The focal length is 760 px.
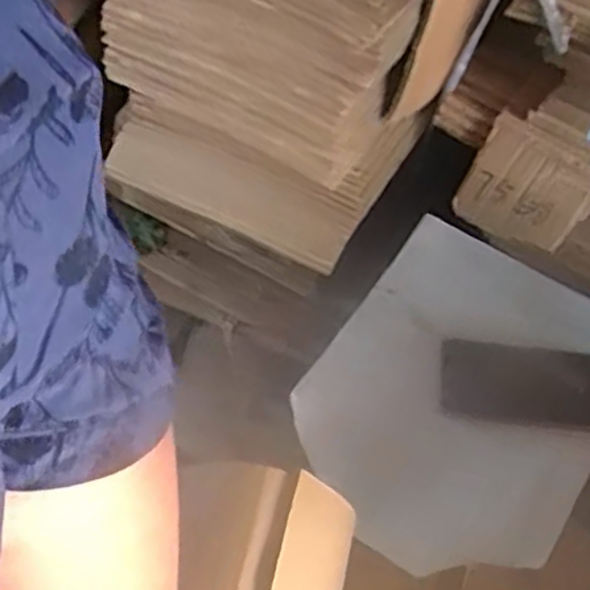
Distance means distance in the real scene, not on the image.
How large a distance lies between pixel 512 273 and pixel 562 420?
15.4 centimetres

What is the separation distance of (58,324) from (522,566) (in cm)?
46.0

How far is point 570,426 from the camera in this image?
2.072 ft

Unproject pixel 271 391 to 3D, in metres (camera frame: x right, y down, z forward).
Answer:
(-0.029, 0.119, 0.941)

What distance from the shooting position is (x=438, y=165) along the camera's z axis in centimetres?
77.0

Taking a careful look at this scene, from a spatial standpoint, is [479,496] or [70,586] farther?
[479,496]

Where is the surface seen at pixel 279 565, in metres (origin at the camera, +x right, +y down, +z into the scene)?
(-0.010, 0.168, 0.463)

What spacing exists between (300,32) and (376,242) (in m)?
0.223

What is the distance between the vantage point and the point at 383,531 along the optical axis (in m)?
0.605

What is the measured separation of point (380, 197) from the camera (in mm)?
792

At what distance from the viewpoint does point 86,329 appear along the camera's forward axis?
0.272m

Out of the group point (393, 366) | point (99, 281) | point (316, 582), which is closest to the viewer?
point (99, 281)

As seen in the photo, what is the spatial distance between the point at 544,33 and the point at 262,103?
0.842 ft

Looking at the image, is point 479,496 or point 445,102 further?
point 445,102

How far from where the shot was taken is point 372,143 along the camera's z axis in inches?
29.34

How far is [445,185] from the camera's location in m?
0.761

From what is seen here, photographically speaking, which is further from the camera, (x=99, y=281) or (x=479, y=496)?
(x=479, y=496)

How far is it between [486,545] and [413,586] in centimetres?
6.8

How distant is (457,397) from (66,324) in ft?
1.530

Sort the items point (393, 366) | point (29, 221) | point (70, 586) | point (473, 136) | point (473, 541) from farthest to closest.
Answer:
point (473, 136) → point (393, 366) → point (473, 541) → point (70, 586) → point (29, 221)

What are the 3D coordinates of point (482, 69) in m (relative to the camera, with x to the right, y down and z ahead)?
(0.182, -0.216, 0.749)

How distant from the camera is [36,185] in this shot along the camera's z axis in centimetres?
22.6

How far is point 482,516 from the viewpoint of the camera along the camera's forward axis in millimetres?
602
